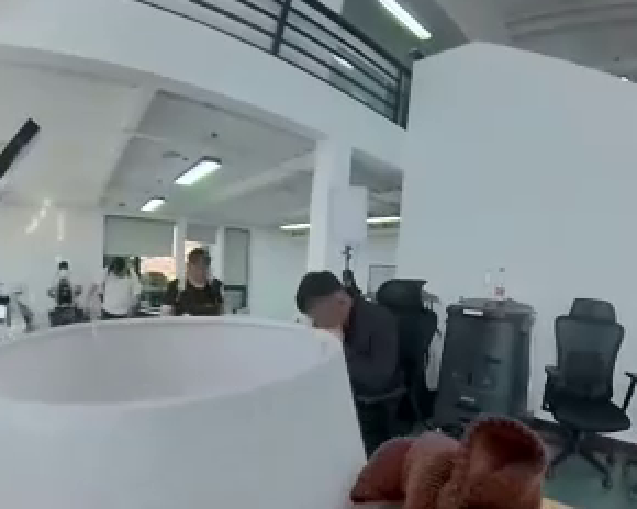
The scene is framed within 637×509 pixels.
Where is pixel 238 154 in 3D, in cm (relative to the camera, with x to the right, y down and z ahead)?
(-90.3, -110.8, 390.6)

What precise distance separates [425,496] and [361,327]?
1.33 meters

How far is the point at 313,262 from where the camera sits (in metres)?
2.87

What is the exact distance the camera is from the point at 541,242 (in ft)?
6.86

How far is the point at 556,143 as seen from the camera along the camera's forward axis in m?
2.13

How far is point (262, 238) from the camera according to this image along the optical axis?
17.599 feet

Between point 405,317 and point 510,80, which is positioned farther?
point 510,80

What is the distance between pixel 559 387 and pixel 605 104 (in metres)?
2.18

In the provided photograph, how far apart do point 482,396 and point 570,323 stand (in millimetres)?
804

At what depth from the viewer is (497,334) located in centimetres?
173.0

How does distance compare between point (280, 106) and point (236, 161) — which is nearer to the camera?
point (280, 106)

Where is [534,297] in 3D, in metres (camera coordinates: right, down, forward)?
(1.538, 0.251, 2.040)

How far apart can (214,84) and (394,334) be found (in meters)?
2.11

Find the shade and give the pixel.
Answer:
[148,415]

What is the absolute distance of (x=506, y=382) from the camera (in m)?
1.65

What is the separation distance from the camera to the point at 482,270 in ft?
7.92

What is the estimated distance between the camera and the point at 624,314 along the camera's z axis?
5.022 ft
